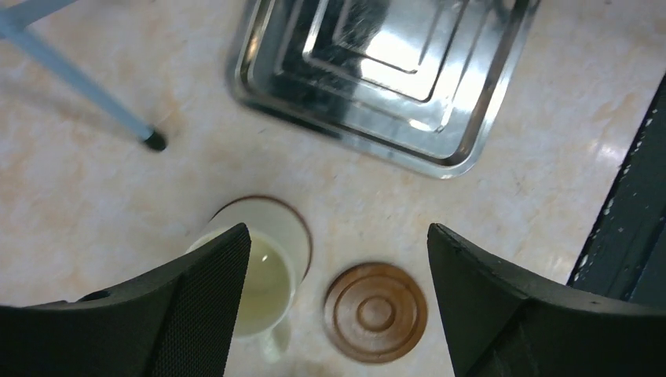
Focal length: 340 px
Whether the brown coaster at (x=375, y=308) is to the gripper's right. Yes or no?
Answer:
Yes.
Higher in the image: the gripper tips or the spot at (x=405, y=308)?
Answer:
The gripper tips.
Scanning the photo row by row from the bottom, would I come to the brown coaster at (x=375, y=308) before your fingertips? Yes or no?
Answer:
Yes.
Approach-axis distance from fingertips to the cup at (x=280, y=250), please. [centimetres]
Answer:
4.5 centimetres.
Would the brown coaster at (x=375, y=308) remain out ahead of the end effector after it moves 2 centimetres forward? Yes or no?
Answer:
Yes.
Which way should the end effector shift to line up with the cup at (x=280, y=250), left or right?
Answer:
Left.
